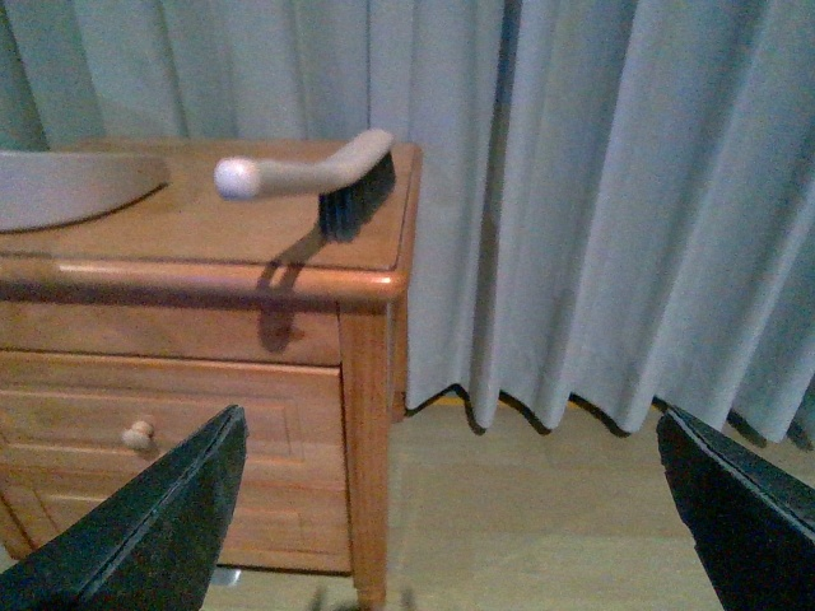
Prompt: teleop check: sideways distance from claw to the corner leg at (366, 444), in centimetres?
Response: Left by 4.7 cm.

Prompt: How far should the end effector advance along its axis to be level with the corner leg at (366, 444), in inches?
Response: About 10.5 in.

